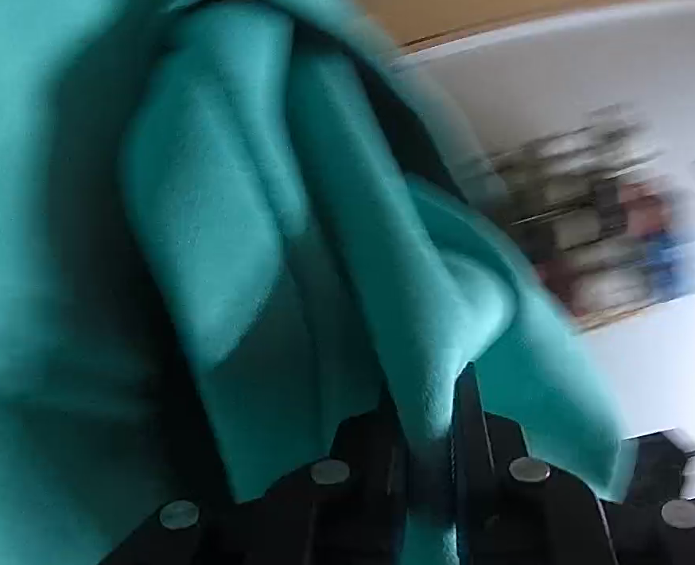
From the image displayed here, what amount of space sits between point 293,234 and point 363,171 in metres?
0.022

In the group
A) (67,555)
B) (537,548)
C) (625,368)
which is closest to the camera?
(537,548)

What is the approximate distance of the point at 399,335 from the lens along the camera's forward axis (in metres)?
0.104

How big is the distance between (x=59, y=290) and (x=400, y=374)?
8.4 centimetres

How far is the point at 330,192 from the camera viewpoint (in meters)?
0.119

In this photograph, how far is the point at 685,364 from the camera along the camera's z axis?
1295mm

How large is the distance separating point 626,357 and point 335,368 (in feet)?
5.201

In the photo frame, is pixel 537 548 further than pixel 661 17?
No

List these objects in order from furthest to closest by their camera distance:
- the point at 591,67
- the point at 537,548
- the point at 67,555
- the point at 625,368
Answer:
1. the point at 591,67
2. the point at 625,368
3. the point at 67,555
4. the point at 537,548

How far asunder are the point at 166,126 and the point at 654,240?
1.514 m

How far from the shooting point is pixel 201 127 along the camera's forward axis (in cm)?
10.9

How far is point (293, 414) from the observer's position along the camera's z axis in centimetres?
11.5

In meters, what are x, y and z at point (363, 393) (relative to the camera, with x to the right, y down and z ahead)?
(0.003, 0.026, 0.112)

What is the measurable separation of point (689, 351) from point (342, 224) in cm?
163.9

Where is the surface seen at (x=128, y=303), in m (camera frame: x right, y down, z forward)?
(-0.058, 0.006, 0.120)

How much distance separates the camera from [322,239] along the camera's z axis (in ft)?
0.388

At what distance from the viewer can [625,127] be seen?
142.9 cm

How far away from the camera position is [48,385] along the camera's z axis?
9.7cm

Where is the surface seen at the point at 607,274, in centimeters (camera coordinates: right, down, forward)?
(76.7, -1.8, 131.2)

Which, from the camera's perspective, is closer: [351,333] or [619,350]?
[351,333]

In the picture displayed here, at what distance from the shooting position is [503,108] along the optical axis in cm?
198.6

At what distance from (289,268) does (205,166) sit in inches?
1.23
